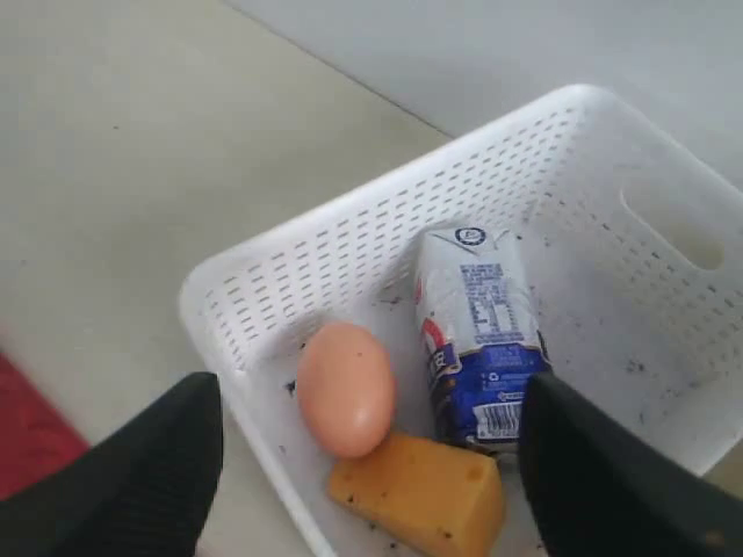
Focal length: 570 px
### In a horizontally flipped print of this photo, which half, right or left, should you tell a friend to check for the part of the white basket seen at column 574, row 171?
left

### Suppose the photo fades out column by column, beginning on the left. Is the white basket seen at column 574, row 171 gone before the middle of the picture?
no

